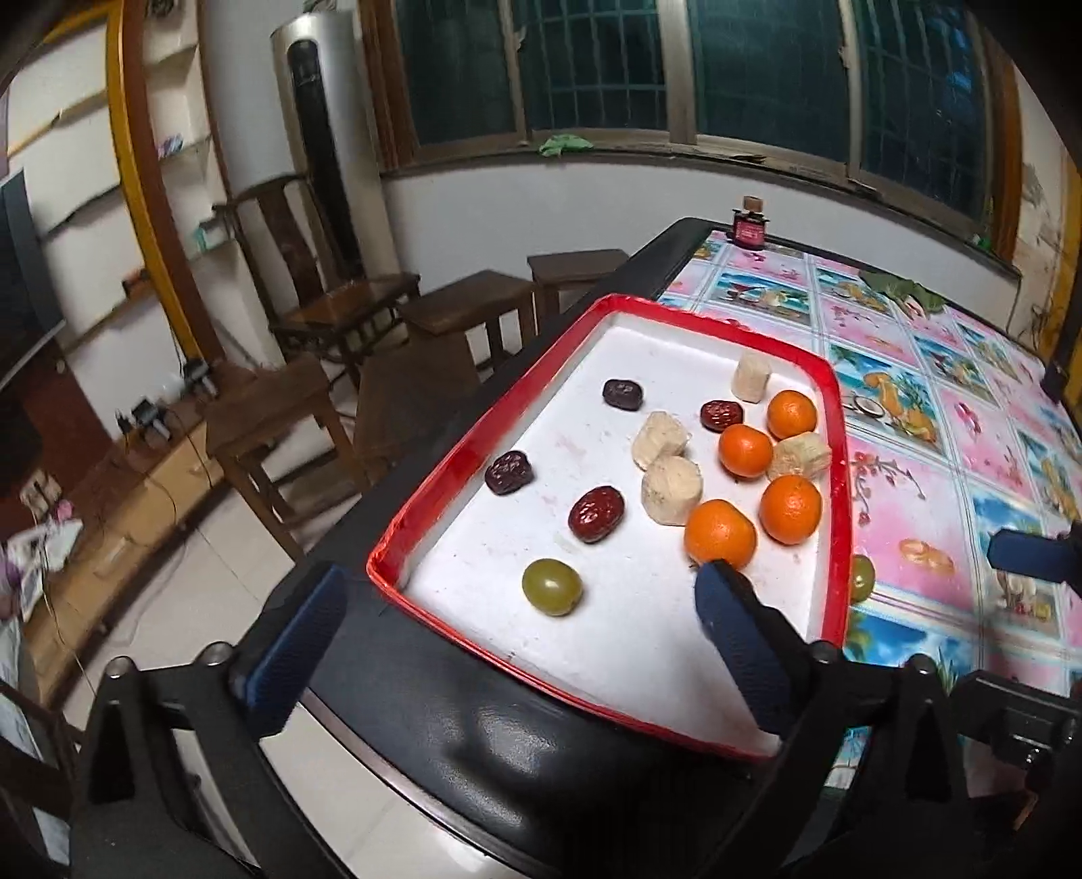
Q1. To pick up the date near 595,514, how wide is it across, in cm? No need to be exact.
A1. roughly 2 cm

Q2. What's the distance between the small red bottle near 749,227 and the date near 595,514, in cm? No need to be exact.
A2. Somewhere around 63 cm.

Q3. I'm trying to tell which is farther from the camera, the small red bottle near 749,227 or the date near 595,514.
A3. The small red bottle lies farther out.

